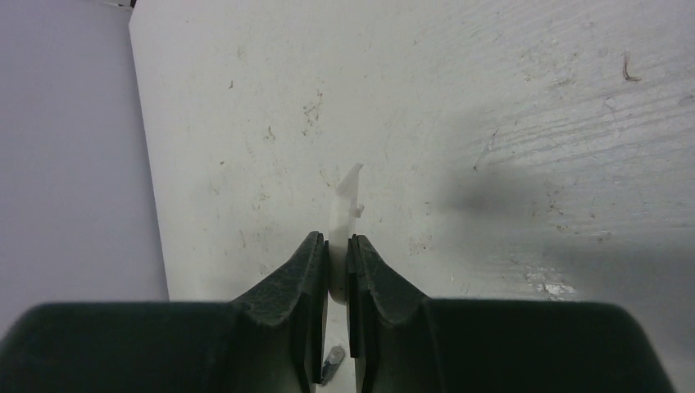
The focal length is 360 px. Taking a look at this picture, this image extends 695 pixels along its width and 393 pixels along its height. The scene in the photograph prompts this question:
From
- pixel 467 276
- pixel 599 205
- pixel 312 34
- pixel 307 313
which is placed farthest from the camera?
pixel 312 34

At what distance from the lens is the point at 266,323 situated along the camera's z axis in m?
0.04

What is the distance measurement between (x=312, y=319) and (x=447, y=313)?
61 mm

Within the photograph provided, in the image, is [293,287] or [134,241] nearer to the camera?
[293,287]

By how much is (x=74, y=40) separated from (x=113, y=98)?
0.398 feet

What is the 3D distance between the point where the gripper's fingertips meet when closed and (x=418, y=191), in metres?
0.07

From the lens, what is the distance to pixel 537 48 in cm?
14.0

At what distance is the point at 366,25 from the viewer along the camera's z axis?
211mm

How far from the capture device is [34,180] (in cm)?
62.1

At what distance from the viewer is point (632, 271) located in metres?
0.12

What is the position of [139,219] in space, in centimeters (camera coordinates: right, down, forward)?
(-41.8, 4.7, 71.9)

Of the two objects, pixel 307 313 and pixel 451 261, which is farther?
pixel 451 261

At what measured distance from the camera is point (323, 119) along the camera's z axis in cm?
25.4

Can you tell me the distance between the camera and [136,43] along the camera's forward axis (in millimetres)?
703

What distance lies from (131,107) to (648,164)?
83.4 cm

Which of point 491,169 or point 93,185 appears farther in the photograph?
point 93,185

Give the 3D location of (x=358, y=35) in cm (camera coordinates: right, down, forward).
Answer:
(0.8, -9.8, 21.8)

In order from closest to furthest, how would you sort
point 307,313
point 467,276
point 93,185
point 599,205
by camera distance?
point 307,313
point 599,205
point 467,276
point 93,185

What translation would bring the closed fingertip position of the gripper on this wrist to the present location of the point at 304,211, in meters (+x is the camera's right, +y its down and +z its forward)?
(-0.029, -0.006, 0.136)

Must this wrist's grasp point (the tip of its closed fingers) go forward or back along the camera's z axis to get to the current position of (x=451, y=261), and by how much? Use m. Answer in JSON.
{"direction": "forward", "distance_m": 0.033}

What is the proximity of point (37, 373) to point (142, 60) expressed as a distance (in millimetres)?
792

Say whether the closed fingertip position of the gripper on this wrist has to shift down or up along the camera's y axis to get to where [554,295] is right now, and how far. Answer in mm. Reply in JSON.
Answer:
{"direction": "down", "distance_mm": 22}

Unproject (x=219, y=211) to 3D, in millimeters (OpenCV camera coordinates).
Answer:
(-155, 19, 437)

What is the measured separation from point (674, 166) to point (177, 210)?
2.014 ft

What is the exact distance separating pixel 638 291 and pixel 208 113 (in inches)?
16.95

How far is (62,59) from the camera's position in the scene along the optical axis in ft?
2.17

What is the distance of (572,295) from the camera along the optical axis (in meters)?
0.14
